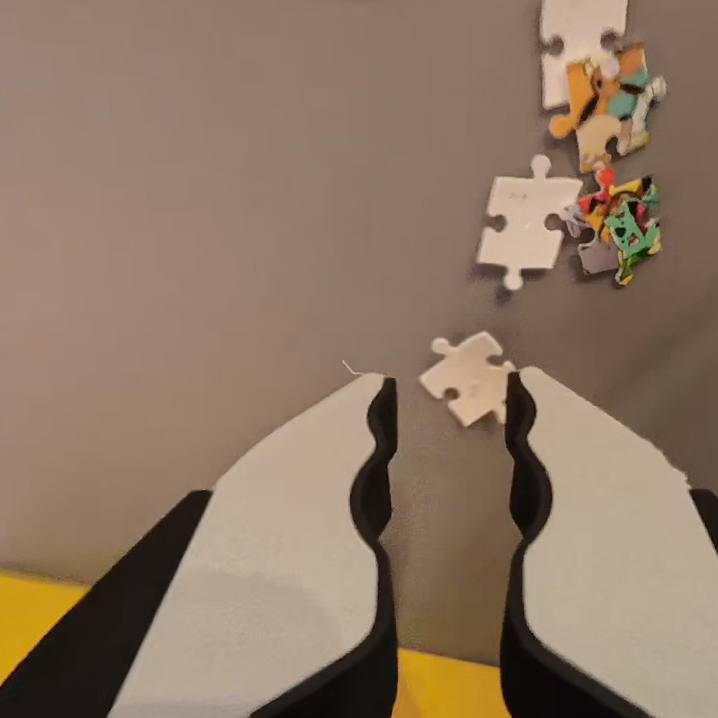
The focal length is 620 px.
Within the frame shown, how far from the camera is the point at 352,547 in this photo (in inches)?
3.20

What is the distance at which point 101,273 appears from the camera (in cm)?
19.9

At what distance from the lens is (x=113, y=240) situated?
197 millimetres

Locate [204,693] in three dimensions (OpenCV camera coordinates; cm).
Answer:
(-1.6, 3.5, 6.5)

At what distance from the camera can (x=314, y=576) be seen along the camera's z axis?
0.255 ft

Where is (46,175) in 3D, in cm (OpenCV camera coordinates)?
(-8.2, -4.8, 19.2)

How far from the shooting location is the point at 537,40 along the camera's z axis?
0.610ft

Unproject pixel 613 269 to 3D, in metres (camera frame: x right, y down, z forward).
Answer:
(0.087, -0.029, 0.204)

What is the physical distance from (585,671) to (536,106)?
0.172m

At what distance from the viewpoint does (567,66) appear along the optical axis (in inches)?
7.21

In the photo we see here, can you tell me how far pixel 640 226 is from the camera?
0.646 feet

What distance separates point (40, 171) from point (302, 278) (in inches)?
2.87

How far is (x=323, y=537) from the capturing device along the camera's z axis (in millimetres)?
84

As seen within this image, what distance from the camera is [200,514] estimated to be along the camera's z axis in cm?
9.1
